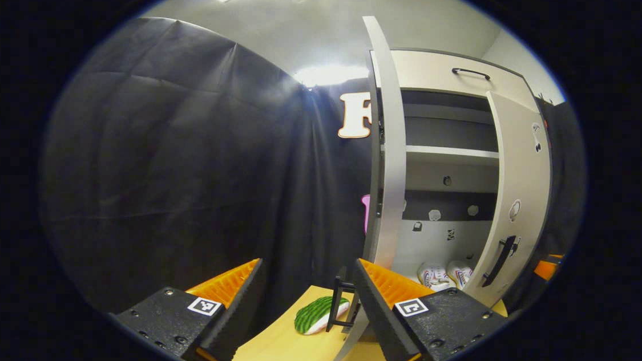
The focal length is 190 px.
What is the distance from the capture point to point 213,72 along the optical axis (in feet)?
1.339

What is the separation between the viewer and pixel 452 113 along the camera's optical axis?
17.68 inches

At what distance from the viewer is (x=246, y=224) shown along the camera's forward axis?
61.0 cm

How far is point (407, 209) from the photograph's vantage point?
0.597 meters

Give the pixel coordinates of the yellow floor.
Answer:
[289,350]

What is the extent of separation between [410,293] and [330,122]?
1.078m

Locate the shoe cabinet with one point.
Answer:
(443, 77)

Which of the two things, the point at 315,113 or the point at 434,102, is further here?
the point at 315,113

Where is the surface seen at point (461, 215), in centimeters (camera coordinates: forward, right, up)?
(52.4, 53.3, -14.7)

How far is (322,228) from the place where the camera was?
3.461 ft

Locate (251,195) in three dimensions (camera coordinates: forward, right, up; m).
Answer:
(0.637, -0.255, -0.062)

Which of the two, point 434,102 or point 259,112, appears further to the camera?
point 259,112

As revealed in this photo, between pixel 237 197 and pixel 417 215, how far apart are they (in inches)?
25.12

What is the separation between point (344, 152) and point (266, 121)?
508 millimetres

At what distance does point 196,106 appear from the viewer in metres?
0.389

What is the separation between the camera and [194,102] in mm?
378

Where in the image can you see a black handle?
(470, 72)

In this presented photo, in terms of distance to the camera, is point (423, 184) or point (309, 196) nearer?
point (423, 184)

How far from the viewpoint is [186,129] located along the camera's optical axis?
1.229 feet

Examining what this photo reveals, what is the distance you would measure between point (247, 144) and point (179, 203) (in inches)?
13.19
